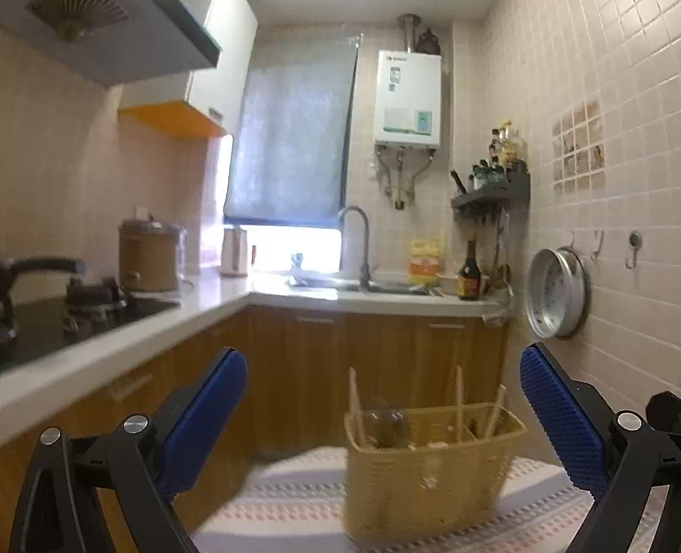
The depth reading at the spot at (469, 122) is 5 feet.
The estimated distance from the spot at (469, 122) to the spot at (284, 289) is 4 feet.
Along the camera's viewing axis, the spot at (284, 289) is 5 feet out.
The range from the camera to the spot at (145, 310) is 3 feet.
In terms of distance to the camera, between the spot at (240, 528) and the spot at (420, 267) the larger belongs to the spot at (420, 267).
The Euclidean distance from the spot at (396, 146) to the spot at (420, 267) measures 2 feet.
